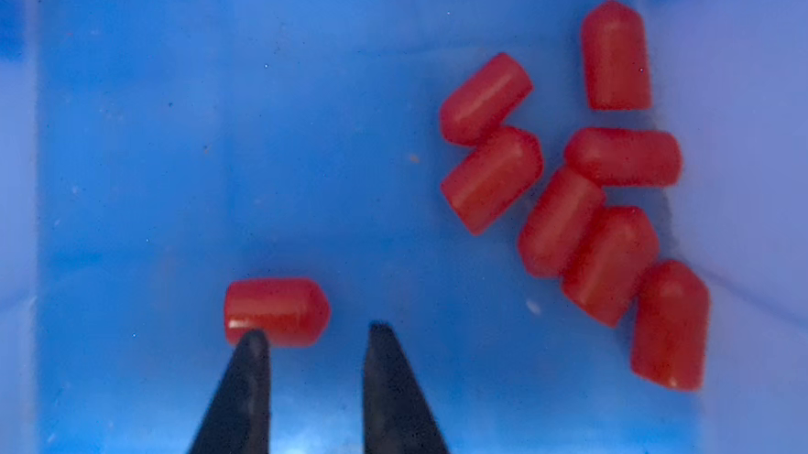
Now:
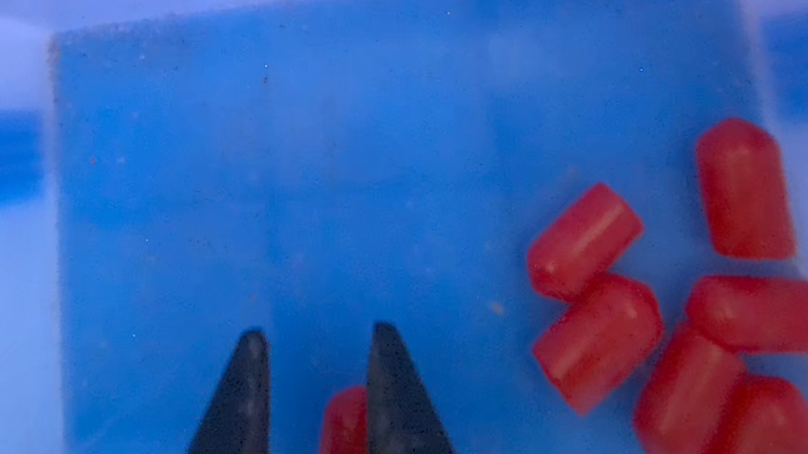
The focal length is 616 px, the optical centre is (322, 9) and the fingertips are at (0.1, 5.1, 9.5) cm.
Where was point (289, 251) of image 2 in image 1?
[238, 112]
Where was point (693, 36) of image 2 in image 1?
out of view
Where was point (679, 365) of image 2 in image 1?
[555, 197]
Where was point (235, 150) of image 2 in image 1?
[194, 27]
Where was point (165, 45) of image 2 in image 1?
out of view
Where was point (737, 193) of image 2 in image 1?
[609, 59]
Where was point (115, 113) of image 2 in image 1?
out of view
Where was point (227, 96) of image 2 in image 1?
out of view
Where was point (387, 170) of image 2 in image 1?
[325, 45]
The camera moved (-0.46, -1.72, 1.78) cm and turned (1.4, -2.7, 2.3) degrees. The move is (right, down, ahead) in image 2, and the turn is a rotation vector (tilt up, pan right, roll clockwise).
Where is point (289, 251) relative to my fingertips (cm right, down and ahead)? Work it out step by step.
Same point in image 1: (238, 112)
Lens distortion: small
With the camera's turn undone = (238, 112) rotated by (-1.4, 2.7, -2.3) degrees = (272, 130)
Disparity in y = 130 - 251 = -121 px
Pixels from centre = 130 - 9 = 121 px
Depth = (focal length · move down - pixels from centre · move ahead) / disparity = (616 · (-1.72) - 121 · 1.78) / (-121) = (-1059.52 - 215.38) / (-121) = -1274.9 / (-121) = 10.5 cm
Right of the camera ≈ -0.6 cm
Down from the camera ≈ 3.9 cm
From the fingertips = (right, down, depth) - fingertips = (-0.6, 3.9, 10.5) - (0.1, 5.1, 9.5) = (-0.7, -1.2, 1.0) cm
If I closed now, would that point be between the fingertips? maybe
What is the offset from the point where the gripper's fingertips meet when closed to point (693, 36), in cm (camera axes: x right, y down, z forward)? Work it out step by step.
Same point in image 1: out of view, so can't triangulate
Depth by eye ≈ 10.4 cm
Right of the camera = (x - centre x) · depth / focal length = (693 - 322) · 10.4 / 616 = 6.3 cm
Down from the camera = (y - centre y) · depth / focal length = (36 - 9) · 10.4 / 616 = 0.5 cm
From the fingertips = (right, down, depth) - fingertips = (6.3, 0.5, 10.4) - (0.1, 5.1, 9.5) = (6.2, -4.6, 0.9) cm
If I closed now, would that point be between the fingertips? no
